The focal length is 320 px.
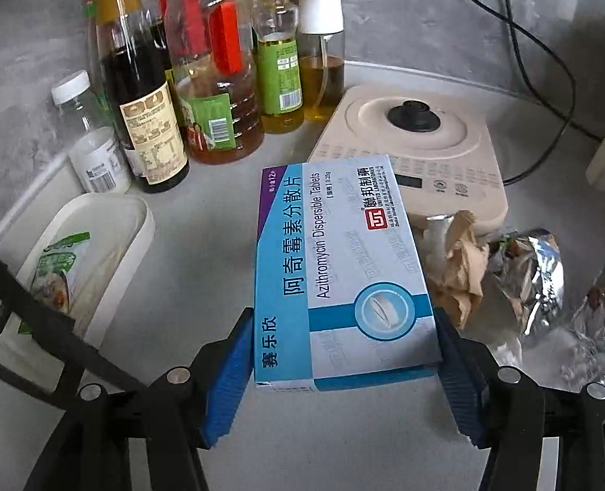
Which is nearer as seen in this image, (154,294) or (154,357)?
(154,357)

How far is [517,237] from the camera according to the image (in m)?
0.17

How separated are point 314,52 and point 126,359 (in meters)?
0.33

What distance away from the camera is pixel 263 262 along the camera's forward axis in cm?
12.4

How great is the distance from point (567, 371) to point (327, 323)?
0.537 feet

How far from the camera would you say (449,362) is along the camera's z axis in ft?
0.29

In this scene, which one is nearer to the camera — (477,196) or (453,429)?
(453,429)

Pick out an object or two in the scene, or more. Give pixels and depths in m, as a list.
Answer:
- white tray [86,258]: 0.218 m
- beige induction cooker [411,143]: 0.275 m

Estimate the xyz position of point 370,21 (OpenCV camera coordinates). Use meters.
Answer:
(0.075, -0.272, 0.315)

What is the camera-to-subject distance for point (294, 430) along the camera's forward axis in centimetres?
15.8

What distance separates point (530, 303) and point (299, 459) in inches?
6.34

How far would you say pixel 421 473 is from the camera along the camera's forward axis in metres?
0.13

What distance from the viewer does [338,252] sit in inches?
4.74

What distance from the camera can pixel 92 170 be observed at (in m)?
0.26

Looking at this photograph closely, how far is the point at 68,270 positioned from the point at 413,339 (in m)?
0.24

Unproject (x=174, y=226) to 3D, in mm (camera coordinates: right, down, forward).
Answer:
(-111, -16, 264)

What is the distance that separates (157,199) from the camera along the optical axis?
290 millimetres
